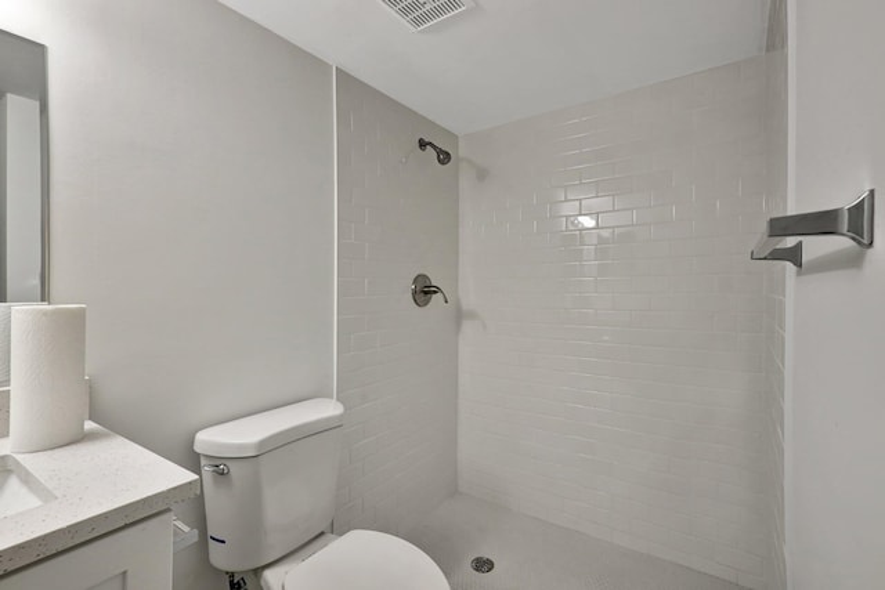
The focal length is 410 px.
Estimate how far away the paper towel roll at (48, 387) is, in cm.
86.0
